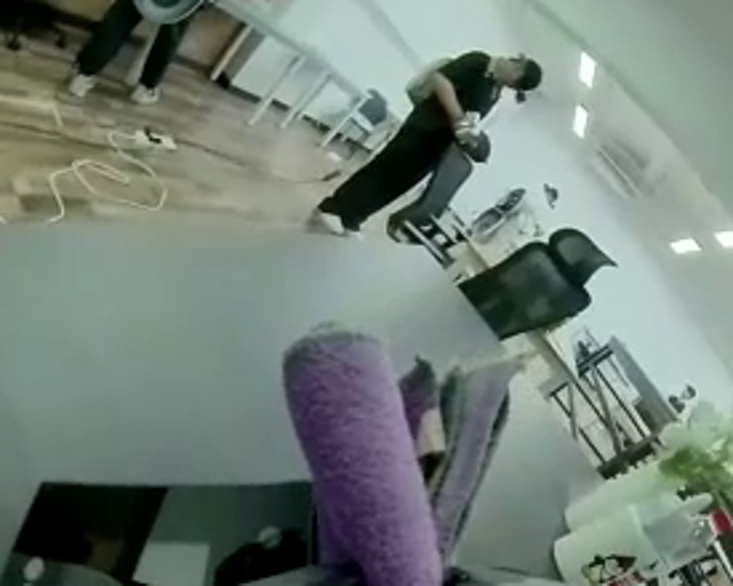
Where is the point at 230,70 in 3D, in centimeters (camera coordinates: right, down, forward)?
(-133.9, -220.7, 377.4)

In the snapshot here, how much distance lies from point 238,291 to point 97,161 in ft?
6.574

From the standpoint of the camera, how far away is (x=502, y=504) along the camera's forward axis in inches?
17.80

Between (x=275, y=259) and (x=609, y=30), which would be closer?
(x=275, y=259)

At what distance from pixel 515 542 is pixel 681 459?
257 mm

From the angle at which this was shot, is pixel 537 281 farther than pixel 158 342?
Yes

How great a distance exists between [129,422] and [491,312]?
1.421 meters

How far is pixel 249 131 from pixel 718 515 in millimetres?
3930

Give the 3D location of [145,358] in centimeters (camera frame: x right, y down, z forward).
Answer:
(-15.2, 4.1, 25.9)

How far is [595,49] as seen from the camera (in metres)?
2.314

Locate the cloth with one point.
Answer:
(358, 491)

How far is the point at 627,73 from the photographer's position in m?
2.245

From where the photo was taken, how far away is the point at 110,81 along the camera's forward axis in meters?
2.486

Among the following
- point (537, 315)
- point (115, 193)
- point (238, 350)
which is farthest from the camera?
point (115, 193)

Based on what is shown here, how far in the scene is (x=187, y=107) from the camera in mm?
3041

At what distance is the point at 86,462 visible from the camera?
18.2 centimetres

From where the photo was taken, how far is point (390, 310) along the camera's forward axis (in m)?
0.617

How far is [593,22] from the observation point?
7.536 ft
